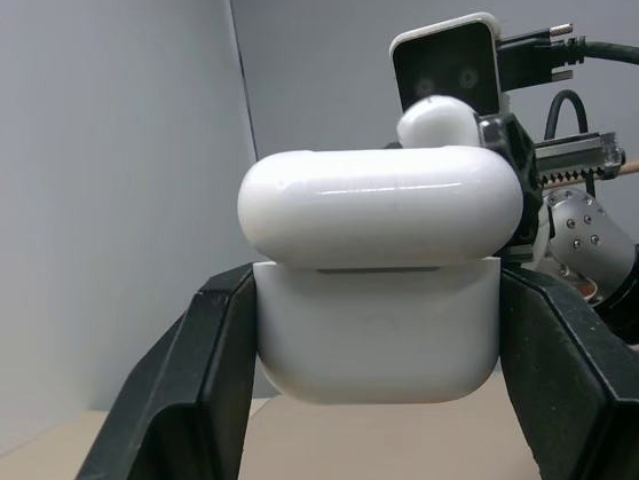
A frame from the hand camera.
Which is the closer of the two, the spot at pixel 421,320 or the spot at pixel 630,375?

The spot at pixel 630,375.

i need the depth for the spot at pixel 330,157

About 7.8 cm.

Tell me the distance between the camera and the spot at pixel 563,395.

About 6.5 cm.

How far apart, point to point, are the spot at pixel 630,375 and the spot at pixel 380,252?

About 4.0 cm.

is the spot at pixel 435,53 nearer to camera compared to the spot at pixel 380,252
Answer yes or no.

No.

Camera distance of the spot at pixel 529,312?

About 7.8 cm.

